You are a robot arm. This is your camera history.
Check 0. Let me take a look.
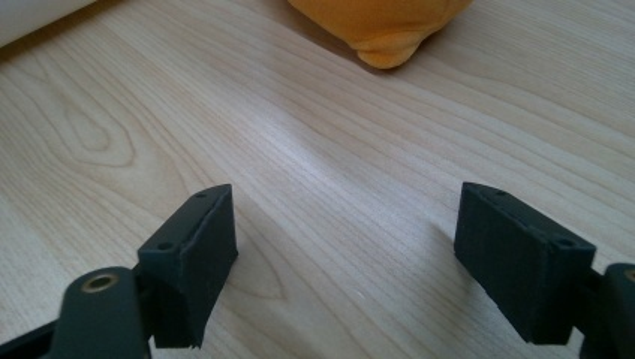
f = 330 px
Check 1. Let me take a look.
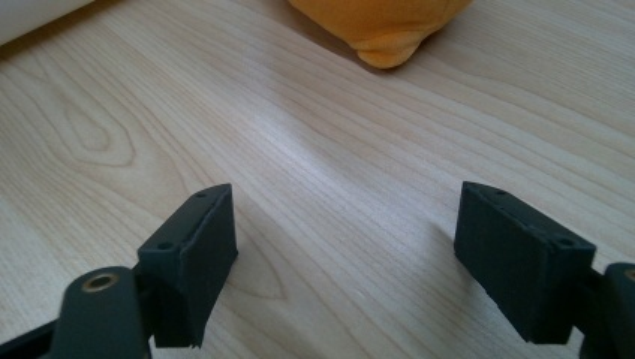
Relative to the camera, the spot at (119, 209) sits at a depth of 11.3 centimeters.
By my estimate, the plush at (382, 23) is 12.4 centimeters from the camera.
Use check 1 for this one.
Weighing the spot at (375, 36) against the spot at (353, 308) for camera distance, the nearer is the spot at (353, 308).
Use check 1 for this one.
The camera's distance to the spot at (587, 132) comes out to 12.8 centimeters.
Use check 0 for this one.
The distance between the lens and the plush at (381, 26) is 12.5 centimeters.
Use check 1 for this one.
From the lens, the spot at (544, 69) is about 14.7 centimeters away.
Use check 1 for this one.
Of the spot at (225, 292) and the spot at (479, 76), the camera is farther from the spot at (479, 76).
